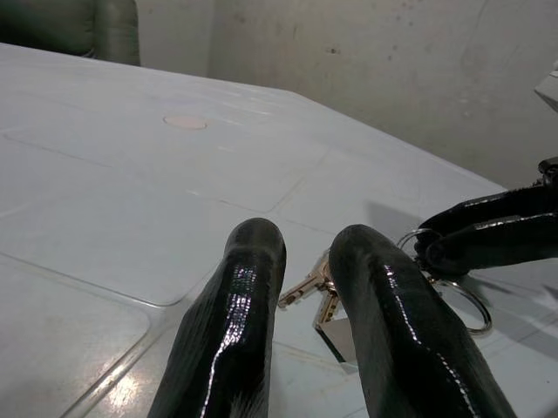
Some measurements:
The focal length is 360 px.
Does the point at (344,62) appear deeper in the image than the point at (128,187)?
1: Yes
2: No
1
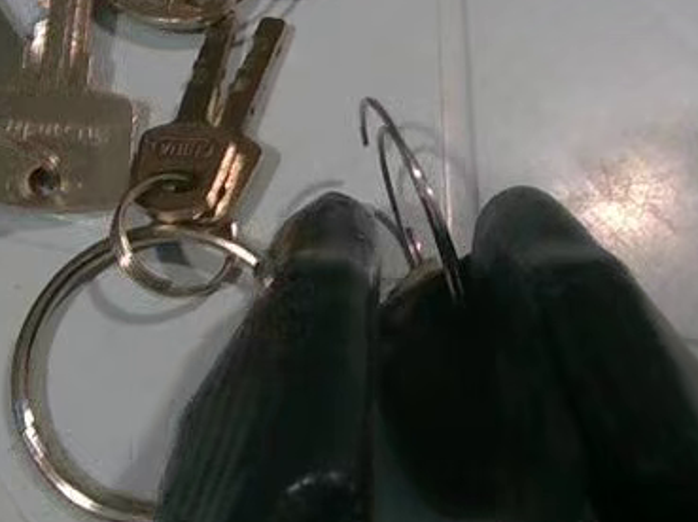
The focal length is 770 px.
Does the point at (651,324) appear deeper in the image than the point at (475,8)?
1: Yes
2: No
2
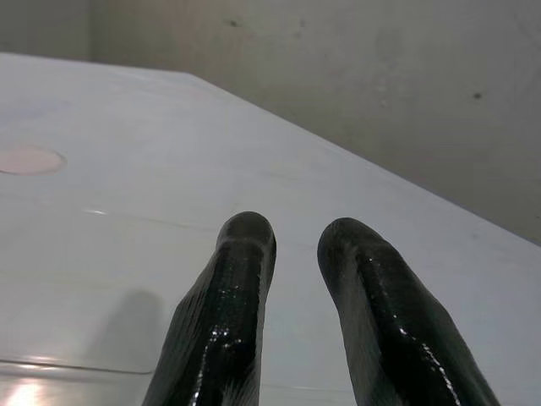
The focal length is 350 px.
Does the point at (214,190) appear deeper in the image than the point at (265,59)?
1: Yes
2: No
2
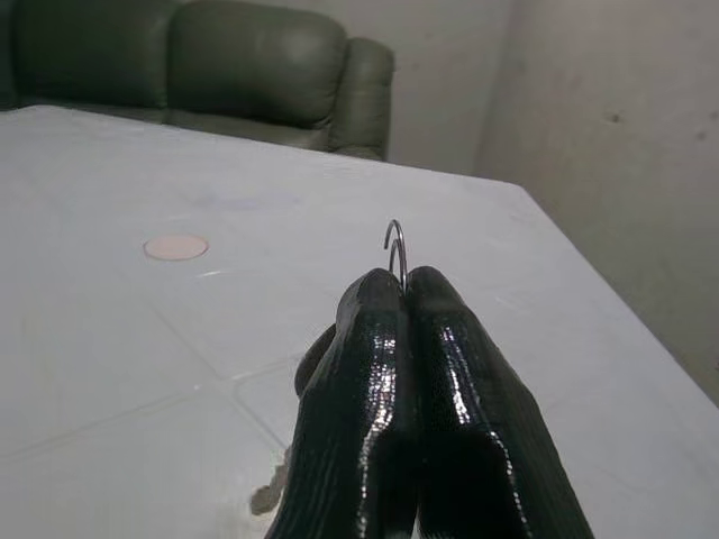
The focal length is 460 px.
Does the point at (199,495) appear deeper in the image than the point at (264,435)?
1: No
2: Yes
1
